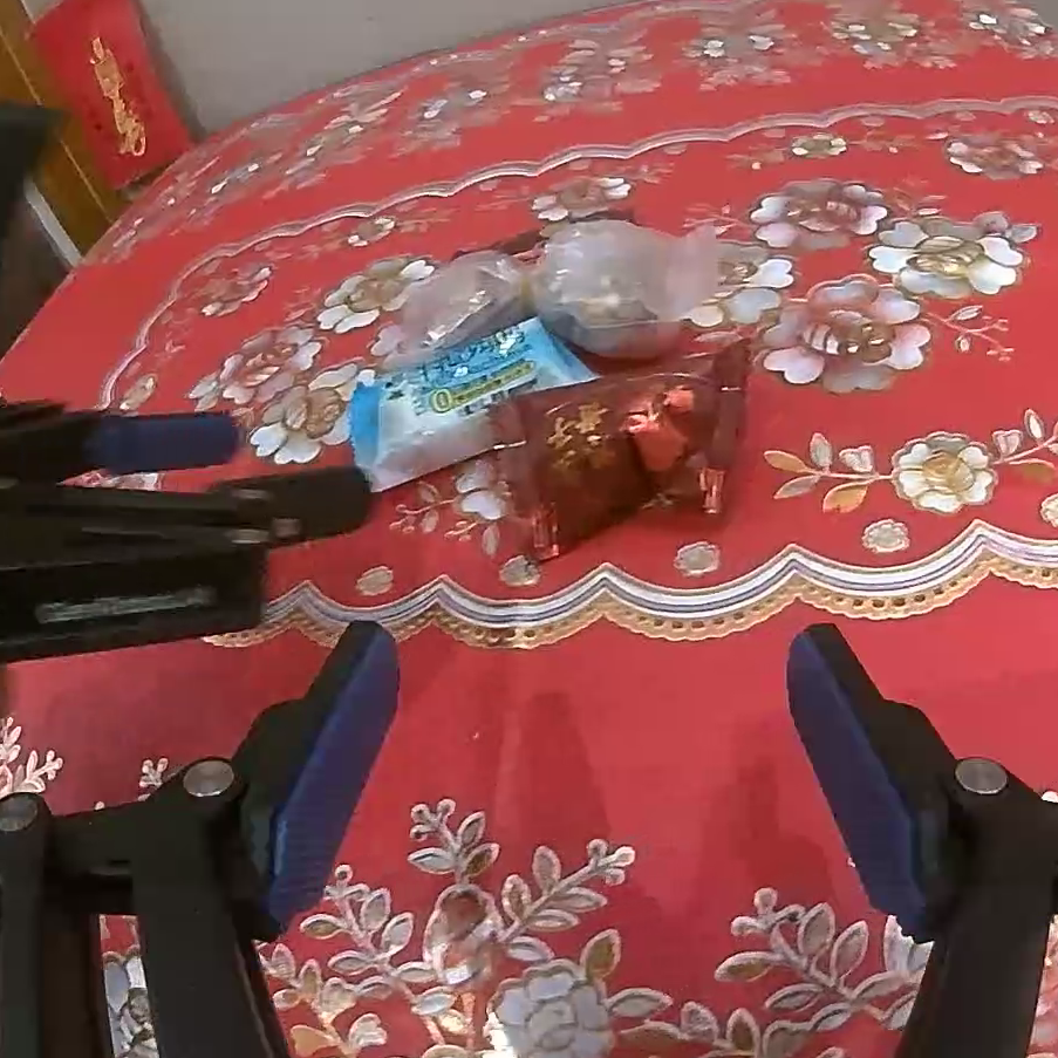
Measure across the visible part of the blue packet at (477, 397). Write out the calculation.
True span ≈ 8.3 cm
Opposite edges: (350, 443), (581, 360)
Span in the image = √((581 − 350)² + (443 − 360)²) = 245 px
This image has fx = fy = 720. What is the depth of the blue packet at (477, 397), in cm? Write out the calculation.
Distance = focal length × true span ÷ span in the image = 720 × 8.3 ÷ 245 = 24.4 cm
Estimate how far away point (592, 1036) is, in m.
0.12
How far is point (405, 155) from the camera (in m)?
0.44
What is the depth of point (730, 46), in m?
0.44
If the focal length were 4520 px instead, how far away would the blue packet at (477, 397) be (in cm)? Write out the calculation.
Distance = focal length × true span ÷ span in the image = 4520 × 8.3 ÷ 245 = 153.1 cm
